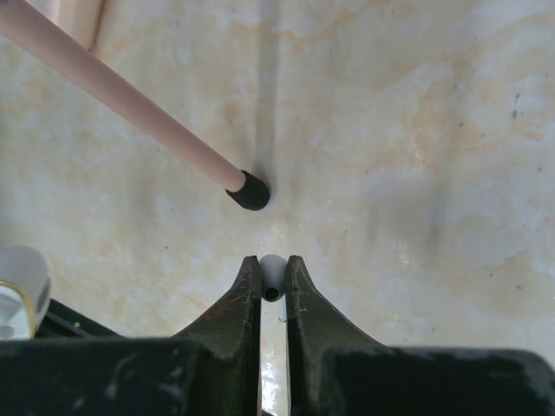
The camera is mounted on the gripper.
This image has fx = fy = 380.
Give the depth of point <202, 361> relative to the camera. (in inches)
I'd say 1.4 in.
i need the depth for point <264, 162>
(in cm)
Roughly 23.8 cm.
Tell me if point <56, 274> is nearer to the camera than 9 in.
No.
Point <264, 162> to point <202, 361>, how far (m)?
Somewhere around 0.208 m.
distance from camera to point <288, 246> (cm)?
24.0 cm, roughly.
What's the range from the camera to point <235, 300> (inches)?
I'd estimate 3.8 in.
